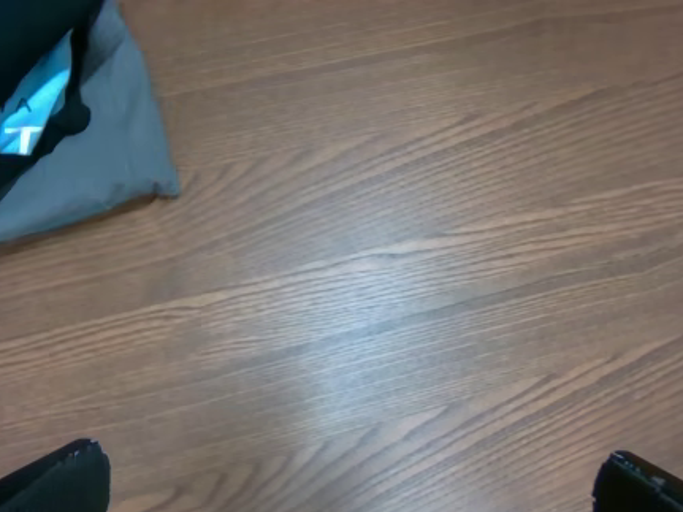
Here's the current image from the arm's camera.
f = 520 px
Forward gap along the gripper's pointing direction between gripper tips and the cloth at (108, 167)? The cloth at (108, 167) lies ahead of the gripper tips, along the gripper axis, by 37.7 cm.
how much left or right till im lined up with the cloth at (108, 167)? The lateral offset of the cloth at (108, 167) from the gripper fingertips is 21.6 cm to the left.
